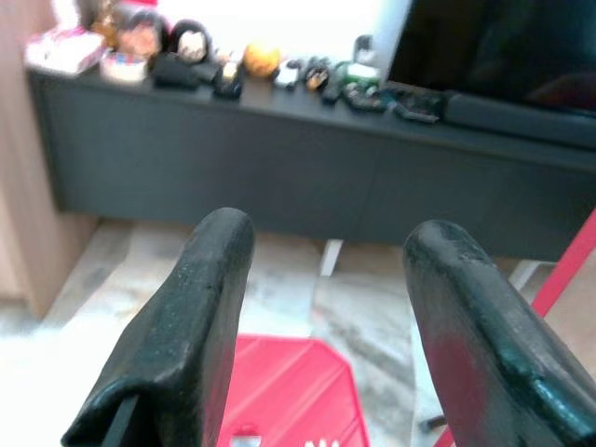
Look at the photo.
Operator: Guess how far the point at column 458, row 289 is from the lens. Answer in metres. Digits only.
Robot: 0.071
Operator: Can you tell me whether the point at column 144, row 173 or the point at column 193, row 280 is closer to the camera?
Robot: point at column 193, row 280
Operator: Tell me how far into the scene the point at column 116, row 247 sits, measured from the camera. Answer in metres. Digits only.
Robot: 1.142
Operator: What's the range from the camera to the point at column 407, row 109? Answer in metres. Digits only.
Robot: 1.011
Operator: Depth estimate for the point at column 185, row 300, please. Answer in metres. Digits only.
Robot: 0.062
